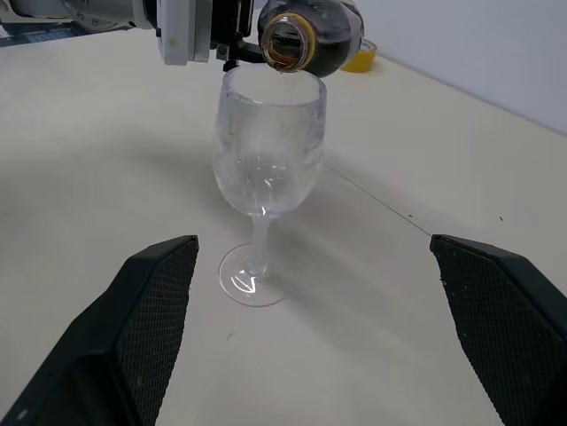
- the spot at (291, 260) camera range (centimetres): 30.8
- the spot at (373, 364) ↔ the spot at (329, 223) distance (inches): 5.6
